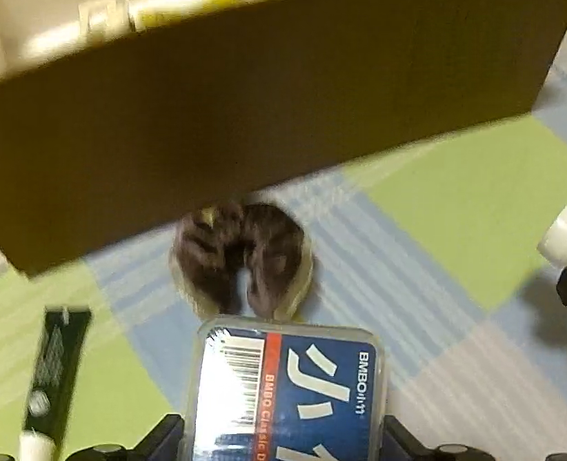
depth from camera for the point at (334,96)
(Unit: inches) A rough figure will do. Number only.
10
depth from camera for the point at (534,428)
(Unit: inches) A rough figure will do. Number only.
8
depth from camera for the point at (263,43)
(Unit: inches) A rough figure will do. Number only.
8
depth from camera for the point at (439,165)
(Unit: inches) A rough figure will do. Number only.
12
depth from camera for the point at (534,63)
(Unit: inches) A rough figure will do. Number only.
11
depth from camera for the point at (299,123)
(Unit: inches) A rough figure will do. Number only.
10
